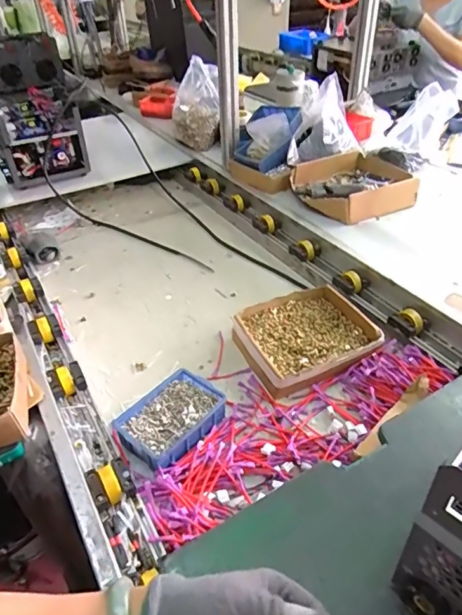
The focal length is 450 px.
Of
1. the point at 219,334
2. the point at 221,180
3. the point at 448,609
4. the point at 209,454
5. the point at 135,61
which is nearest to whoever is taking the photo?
the point at 448,609

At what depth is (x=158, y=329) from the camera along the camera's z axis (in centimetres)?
89.7

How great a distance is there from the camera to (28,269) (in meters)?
0.995

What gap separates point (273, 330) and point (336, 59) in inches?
59.32

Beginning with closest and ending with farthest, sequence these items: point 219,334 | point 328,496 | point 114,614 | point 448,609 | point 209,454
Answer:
point 114,614 → point 448,609 → point 328,496 → point 209,454 → point 219,334

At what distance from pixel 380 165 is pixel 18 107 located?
3.523 ft

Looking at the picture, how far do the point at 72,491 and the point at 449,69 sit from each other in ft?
6.861

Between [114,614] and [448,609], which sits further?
[448,609]

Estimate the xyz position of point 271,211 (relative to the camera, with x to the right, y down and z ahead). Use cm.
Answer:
(10.3, -24.2, 114.1)

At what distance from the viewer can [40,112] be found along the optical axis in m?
1.281

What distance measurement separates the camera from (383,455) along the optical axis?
551 mm

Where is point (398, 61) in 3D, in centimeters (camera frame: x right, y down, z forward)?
(65.0, -95.2, 175.3)

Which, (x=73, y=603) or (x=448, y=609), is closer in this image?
(x=73, y=603)

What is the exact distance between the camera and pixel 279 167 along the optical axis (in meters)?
1.217

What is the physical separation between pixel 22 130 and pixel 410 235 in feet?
3.383

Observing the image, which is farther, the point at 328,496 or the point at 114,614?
the point at 328,496

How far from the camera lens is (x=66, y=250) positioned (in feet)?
3.750

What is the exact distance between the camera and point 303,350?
77.8 centimetres

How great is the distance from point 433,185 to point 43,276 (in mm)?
977

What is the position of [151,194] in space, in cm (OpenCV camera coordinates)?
(-23.8, -33.9, 135.6)

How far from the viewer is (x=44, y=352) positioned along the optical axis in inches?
31.42

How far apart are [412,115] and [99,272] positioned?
2.990ft

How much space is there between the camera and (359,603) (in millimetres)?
429
